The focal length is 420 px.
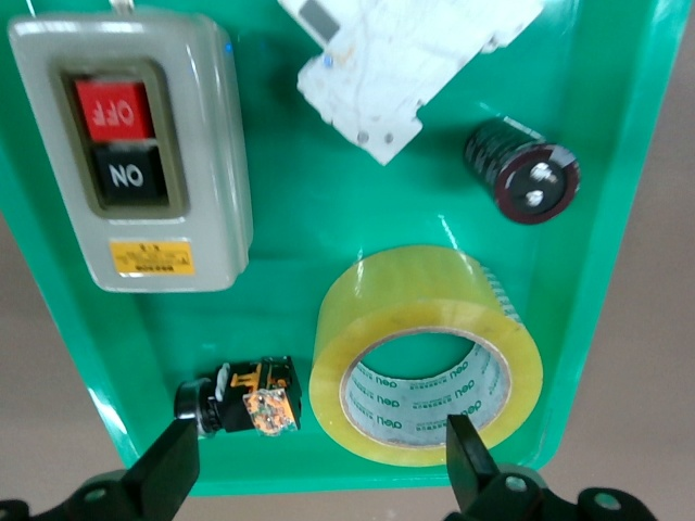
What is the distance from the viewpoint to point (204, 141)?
142mm

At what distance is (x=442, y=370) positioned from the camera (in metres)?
0.259

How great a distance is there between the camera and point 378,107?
149 mm

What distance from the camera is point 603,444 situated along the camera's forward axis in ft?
0.968

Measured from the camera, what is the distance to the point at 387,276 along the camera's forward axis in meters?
0.198

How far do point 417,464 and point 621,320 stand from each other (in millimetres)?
143

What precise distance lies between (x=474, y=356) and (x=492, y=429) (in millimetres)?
43

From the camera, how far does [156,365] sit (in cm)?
24.8

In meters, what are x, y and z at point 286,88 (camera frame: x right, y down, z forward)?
(-0.027, -0.075, 0.178)

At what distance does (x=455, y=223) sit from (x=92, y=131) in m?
0.157

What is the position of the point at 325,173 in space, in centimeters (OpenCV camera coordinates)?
(-1.2, -4.3, 19.7)

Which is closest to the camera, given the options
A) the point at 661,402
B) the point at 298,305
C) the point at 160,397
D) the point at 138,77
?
the point at 138,77

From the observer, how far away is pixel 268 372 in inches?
9.51

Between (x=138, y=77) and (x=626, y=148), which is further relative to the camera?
(x=626, y=148)

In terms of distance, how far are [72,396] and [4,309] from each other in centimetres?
7.0

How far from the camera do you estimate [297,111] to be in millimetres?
182

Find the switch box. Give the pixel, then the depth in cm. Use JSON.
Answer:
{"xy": [136, 152], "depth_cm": 13.8}

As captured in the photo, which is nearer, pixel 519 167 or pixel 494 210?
pixel 519 167
